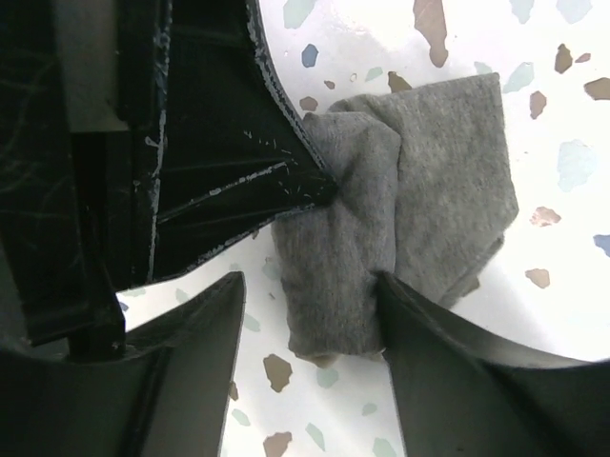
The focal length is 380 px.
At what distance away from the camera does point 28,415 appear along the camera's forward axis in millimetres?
42

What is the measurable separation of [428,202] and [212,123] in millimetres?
94

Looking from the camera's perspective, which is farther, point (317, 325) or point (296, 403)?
point (296, 403)

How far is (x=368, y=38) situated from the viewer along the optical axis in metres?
0.157

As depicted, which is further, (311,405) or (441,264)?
(311,405)

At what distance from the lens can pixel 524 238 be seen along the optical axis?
0.150 m

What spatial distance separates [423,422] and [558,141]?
0.391 feet

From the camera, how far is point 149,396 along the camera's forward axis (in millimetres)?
64

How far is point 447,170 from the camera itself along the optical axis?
0.145m

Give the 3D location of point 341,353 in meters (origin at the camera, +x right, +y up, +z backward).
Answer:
(0.011, -0.046, -0.144)

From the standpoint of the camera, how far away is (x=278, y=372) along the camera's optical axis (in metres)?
0.187

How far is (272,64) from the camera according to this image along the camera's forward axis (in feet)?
0.251

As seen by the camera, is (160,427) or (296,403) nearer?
(160,427)

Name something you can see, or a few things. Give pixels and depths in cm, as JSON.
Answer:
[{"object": "underwear", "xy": [429, 190], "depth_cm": 14.7}]

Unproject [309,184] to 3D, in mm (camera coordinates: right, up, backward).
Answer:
(-1, 17, -128)

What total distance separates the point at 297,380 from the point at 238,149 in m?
0.129

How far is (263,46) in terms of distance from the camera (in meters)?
0.071

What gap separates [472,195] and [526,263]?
0.038m
